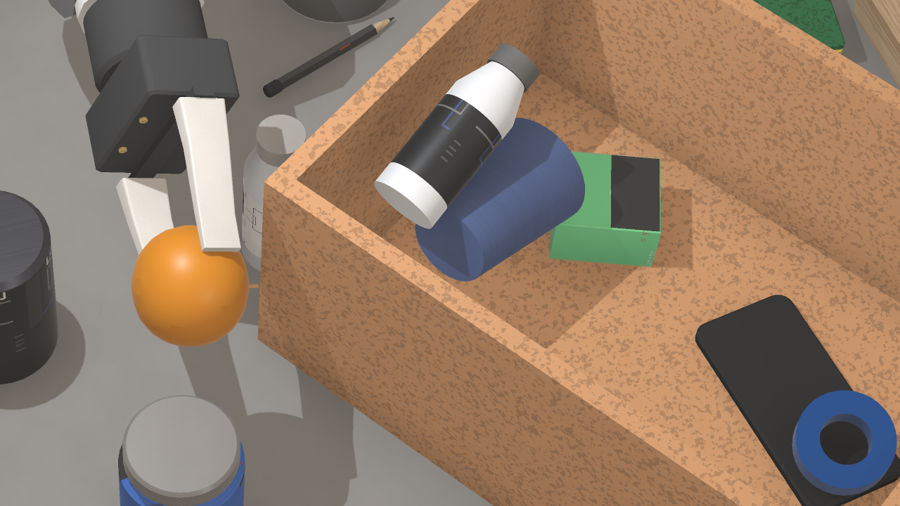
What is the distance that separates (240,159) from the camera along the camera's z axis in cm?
164.6

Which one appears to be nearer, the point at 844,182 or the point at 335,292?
the point at 335,292

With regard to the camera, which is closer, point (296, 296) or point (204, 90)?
point (204, 90)

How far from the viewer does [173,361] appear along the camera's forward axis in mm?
1556

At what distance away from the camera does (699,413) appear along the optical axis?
1564mm

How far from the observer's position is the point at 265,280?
4.953 feet

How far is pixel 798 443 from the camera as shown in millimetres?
1520

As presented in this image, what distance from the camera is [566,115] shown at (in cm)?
168.6

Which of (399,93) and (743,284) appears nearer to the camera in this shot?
(399,93)

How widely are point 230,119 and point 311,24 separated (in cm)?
9.9

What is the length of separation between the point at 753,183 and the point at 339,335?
12.35 inches

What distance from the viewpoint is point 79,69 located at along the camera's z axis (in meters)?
1.676

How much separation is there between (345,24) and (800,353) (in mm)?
390

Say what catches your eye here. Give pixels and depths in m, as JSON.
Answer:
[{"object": "jar", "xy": [181, 456], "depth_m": 1.375}]

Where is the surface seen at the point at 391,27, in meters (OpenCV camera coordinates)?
(-0.040, -0.155, 1.719)

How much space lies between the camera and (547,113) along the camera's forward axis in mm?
1686

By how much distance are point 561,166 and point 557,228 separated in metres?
0.062

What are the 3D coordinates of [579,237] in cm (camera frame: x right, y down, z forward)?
(8.2, -1.0, 159.7)
